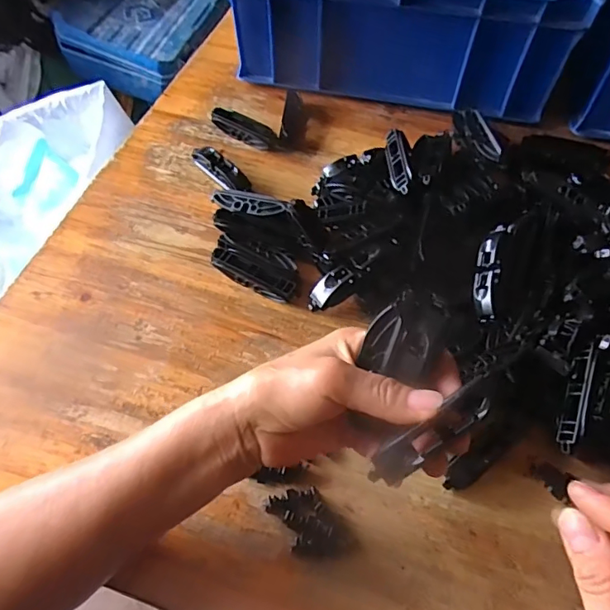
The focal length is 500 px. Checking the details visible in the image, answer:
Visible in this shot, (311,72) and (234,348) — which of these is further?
(311,72)

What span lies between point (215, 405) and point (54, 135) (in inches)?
21.67

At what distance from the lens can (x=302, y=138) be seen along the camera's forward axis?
514 mm

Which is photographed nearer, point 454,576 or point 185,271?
point 454,576

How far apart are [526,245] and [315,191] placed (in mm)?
185

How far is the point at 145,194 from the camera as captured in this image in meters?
0.47

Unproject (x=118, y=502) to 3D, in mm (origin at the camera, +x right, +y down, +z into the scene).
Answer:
(-95, 101, 257)

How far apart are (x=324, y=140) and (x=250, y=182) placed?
0.324 feet

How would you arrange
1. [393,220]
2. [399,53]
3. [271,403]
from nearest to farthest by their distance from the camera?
[271,403], [393,220], [399,53]

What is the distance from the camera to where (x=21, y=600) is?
0.26 meters

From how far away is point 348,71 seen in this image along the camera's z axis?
52.7 cm

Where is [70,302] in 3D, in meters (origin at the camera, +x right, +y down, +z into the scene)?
(-0.189, -0.002, 0.405)

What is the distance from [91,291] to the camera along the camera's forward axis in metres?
0.41

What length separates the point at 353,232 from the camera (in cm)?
39.8

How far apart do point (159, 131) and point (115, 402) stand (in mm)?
297

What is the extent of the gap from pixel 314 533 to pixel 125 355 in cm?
18.8

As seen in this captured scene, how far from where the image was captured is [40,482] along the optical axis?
0.27 meters

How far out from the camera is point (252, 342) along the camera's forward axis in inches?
15.08

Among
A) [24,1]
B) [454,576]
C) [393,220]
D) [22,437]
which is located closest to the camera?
[454,576]

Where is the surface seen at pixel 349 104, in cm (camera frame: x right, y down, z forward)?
(4.8, -21.9, 54.7)

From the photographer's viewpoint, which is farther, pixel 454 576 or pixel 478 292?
pixel 478 292

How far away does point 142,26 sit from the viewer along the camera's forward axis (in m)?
1.18

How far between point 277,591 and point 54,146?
0.62 m
